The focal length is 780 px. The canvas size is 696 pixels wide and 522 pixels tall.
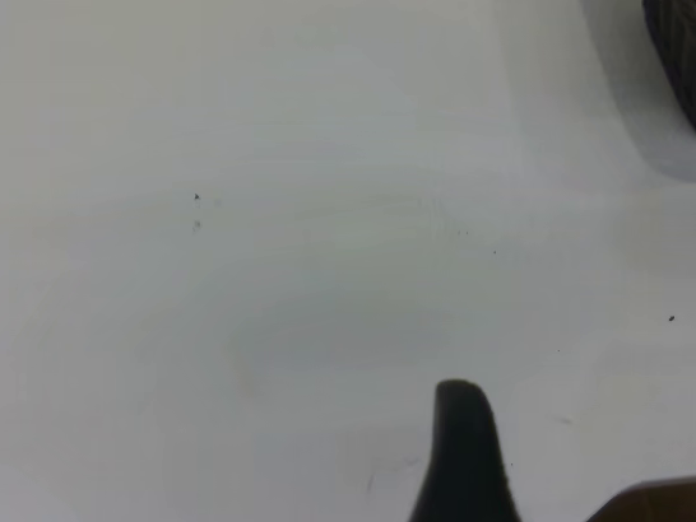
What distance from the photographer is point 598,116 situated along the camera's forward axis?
52.9 centimetres

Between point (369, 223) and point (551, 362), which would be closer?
point (551, 362)

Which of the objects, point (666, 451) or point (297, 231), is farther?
point (297, 231)

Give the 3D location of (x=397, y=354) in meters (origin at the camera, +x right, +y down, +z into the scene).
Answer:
(0.028, 0.054, 0.453)

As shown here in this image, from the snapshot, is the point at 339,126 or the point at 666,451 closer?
the point at 666,451

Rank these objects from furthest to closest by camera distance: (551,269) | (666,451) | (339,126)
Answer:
(339,126)
(551,269)
(666,451)

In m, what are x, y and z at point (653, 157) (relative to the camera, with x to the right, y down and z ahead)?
(0.199, -0.068, 0.513)

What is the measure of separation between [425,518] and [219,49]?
1.696ft

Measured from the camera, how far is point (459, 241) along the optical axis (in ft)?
1.597

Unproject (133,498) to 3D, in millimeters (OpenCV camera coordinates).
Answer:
(-114, 127, 419)

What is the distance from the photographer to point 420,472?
421 millimetres

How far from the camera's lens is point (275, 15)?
1.891 feet

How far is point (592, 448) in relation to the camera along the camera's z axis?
0.425 meters

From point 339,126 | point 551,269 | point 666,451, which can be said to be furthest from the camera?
point 339,126

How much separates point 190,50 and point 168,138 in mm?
77

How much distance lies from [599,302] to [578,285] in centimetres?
1.6

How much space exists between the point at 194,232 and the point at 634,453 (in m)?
0.288

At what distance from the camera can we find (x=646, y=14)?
0.555 meters

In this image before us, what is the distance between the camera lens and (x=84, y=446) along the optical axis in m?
0.433

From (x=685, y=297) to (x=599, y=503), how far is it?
0.449 feet

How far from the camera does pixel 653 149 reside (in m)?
0.516

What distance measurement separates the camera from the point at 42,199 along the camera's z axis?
1.666ft

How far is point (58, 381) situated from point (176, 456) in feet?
0.278
